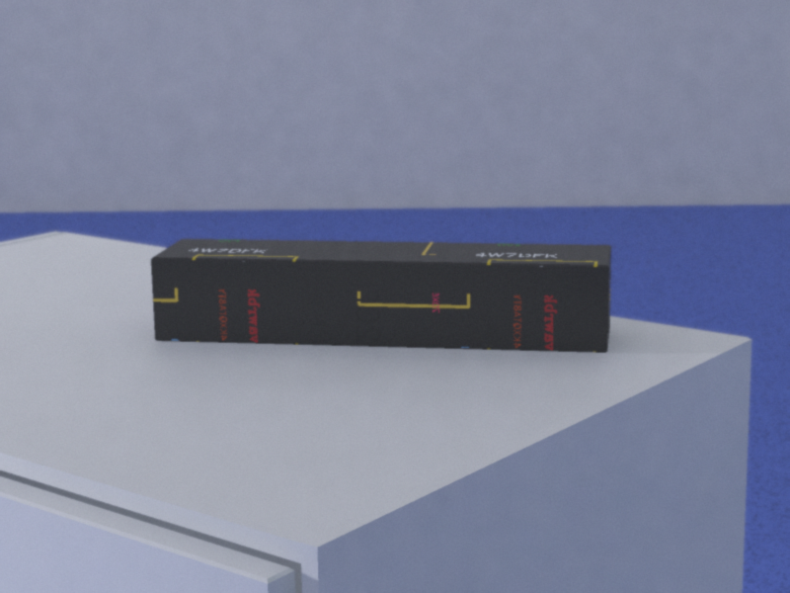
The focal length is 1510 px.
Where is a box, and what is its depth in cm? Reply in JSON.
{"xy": [384, 294], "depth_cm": 66.6}
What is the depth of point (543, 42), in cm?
429.5
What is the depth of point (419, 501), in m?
0.486
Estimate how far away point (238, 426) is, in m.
0.564
